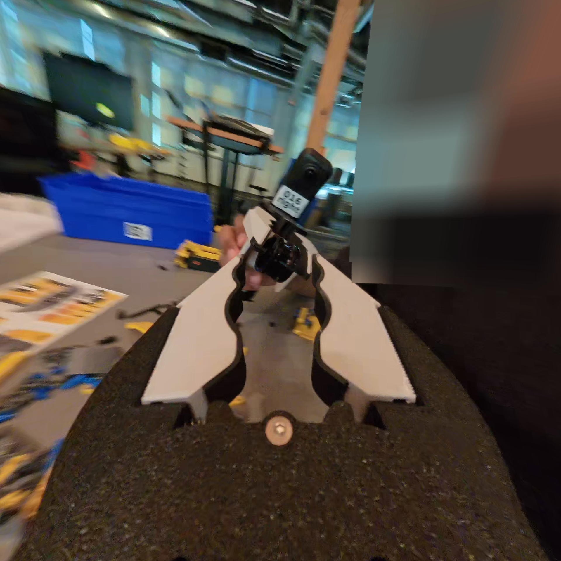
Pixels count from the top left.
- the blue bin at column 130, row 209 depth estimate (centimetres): 46.5
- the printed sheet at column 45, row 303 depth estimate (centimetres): 29.6
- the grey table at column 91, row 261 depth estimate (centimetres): 41.1
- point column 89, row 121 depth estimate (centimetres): 464.4
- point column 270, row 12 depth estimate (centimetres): 326.9
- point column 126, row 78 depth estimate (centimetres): 451.5
